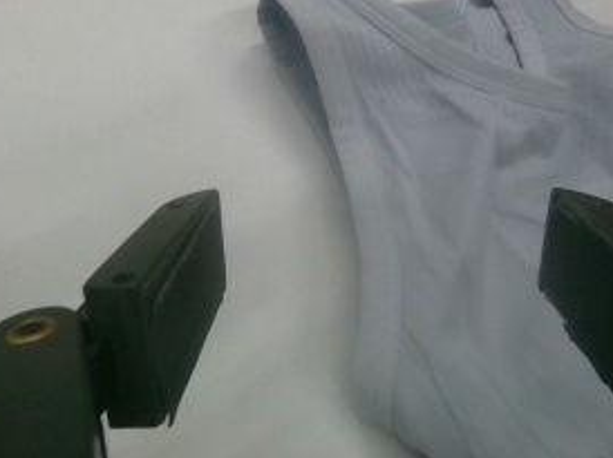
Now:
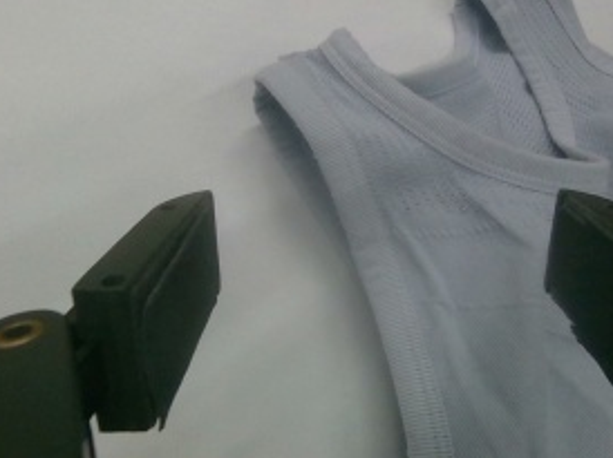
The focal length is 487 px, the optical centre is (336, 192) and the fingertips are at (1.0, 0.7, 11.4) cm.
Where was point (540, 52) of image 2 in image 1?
[522, 7]
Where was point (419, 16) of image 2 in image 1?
out of view
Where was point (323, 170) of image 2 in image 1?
[310, 55]
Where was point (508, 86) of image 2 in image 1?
[490, 34]
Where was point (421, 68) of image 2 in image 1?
[410, 1]
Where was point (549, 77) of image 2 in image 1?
[528, 28]
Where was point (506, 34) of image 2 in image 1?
out of view
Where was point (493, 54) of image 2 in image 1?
[479, 9]
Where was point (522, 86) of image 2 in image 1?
[503, 35]
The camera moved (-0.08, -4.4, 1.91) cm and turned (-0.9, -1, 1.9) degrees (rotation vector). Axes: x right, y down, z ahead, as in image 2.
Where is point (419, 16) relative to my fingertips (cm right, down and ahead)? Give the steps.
Match in image 1: out of view, so can't triangulate
Depth by eye ≈ 29.1 cm
Right of the camera = (x - centre x) · depth / focal length = (419 - 336) · 29.1 / 487 = 5.0 cm
Down from the camera = (y - centre y) · depth / focal length = (16 - 192) · 29.1 / 487 = -10.5 cm
From the fingertips = (right, down, depth) - fingertips = (5.0, -10.5, 29.1) - (1.0, 0.7, 11.4) = (4.0, -11.2, 17.7) cm
Would the fingertips close on that exact spot? no
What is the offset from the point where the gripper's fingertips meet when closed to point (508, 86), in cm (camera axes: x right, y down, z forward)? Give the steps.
Match in image 1: (490, 34)
Lens distortion: small
Without the rotation = (490, 34) rotated by (0.9, 1, -1.9) degrees = (495, 19)
Shift in y = 19 - 86 = -67 px
Pixels from centre = 19 - 192 = -173 px
Depth = (focal length · move down - pixels from centre · move ahead) / shift = (487 · (-4.4) - (-173) · 1.91) / (-67) = (-2142.8 - (-330.43)) / (-67) = -1812.37 / (-67) = 27.1 cm
Right of the camera = (x - centre x) · depth / focal length = (508 - 336) · 27.1 / 487 = 9.6 cm
Down from the camera = (y - centre y) · depth / focal length = (86 - 192) · 27.1 / 487 = -5.9 cm
From the fingertips = (right, down, depth) - fingertips = (9.6, -5.9, 27.1) - (1.0, 0.7, 11.4) = (8.6, -6.6, 15.7) cm
Would the fingertips close on that exact spot? no
